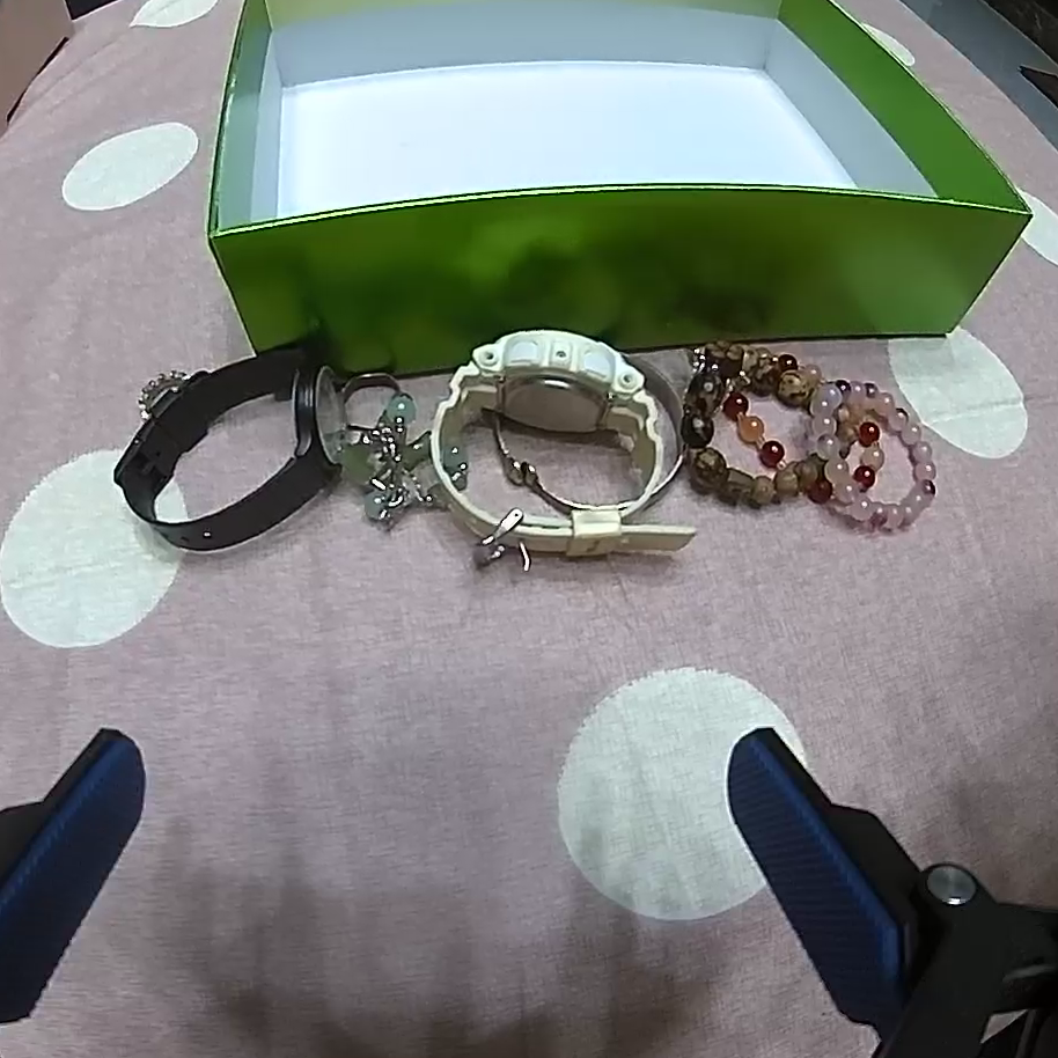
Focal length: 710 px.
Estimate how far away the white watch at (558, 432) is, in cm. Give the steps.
Actual size ≈ 6.1 cm
Opposite edges: (552, 330), (566, 554)
Size in pixels = √((566 - 552)² + (554 - 330)²) = 224 px
Depth = focal length · actual size / size in pixels = 710 · 6.1 / 224 = 19.3 cm
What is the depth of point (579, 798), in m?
0.174
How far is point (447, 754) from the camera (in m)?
0.180
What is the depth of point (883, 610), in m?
0.189
